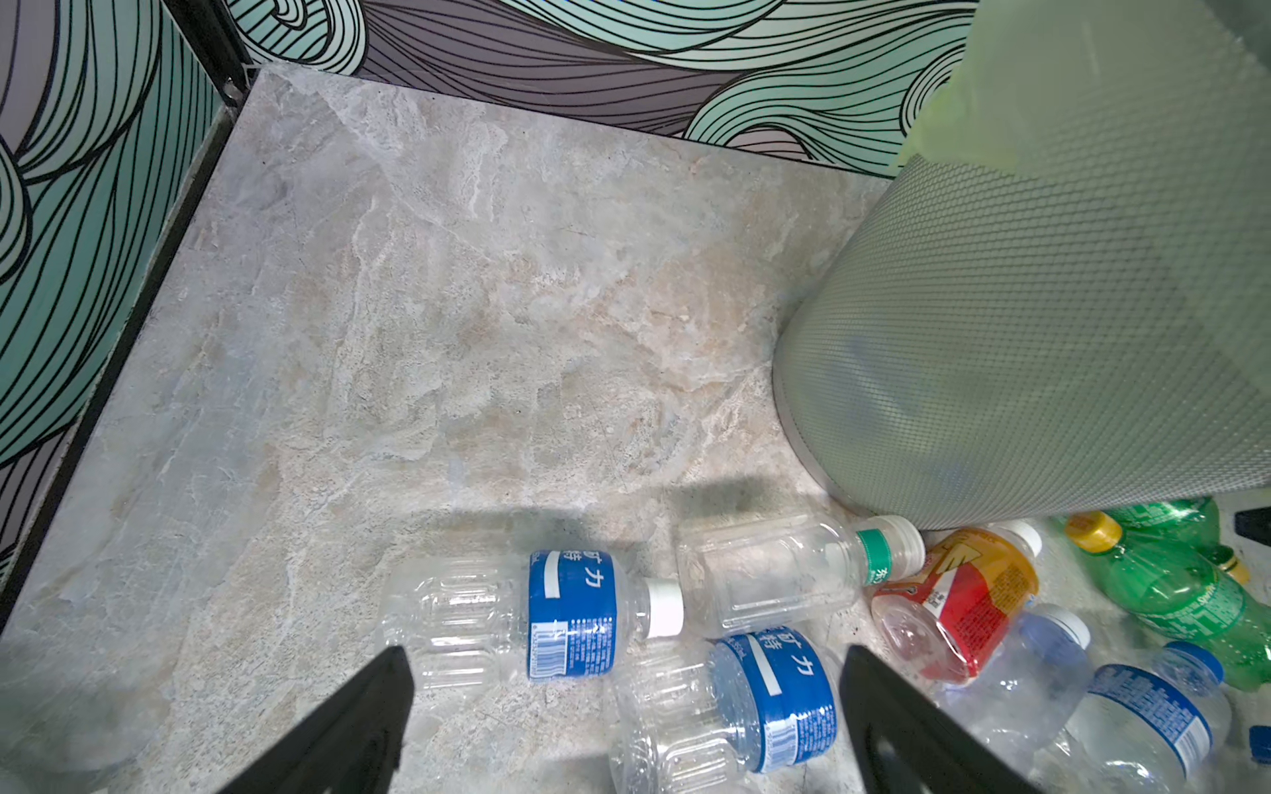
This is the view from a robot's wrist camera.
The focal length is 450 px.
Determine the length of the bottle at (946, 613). Approximately 5.2 inches
